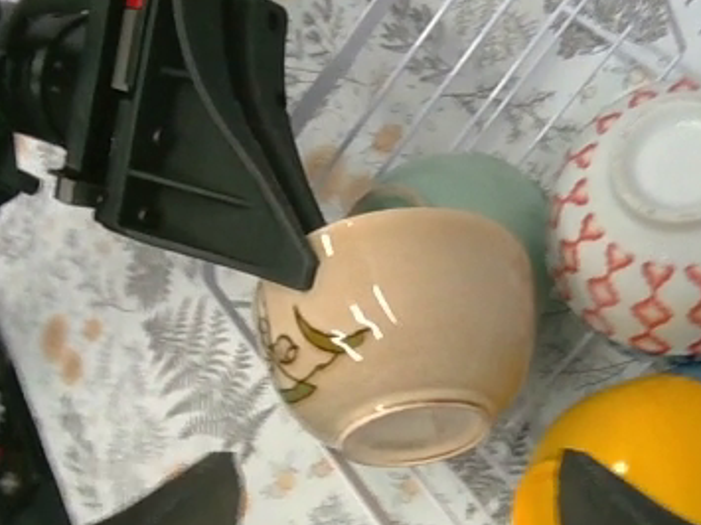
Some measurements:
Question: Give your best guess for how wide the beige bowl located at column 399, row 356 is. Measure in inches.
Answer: 4

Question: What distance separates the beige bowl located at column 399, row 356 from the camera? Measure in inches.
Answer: 10

